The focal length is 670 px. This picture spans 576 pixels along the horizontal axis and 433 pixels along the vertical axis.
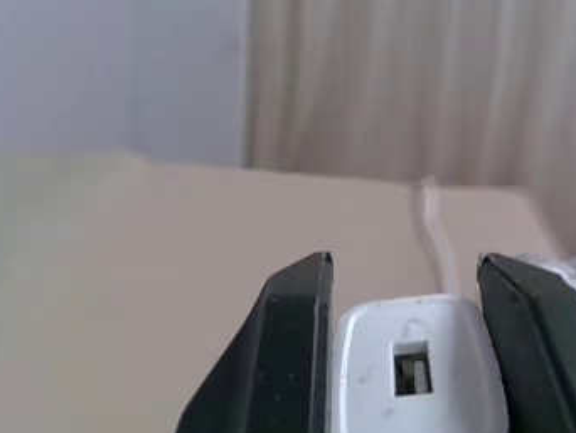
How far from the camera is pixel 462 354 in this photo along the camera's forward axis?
81mm

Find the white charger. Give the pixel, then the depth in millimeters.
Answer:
(416,396), 76 millimeters

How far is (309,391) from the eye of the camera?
0.067m

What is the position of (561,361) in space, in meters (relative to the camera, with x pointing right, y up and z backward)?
(0.028, -0.015, -0.065)

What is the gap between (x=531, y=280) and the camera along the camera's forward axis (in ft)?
0.266

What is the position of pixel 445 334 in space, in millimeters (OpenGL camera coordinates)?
(21, -15, -85)

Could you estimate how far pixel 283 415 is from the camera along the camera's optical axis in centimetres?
6.4

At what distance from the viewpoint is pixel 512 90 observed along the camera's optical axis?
1.462 meters

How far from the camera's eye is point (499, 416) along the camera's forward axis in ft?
0.236

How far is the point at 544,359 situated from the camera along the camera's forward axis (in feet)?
0.217

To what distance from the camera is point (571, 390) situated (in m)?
0.062
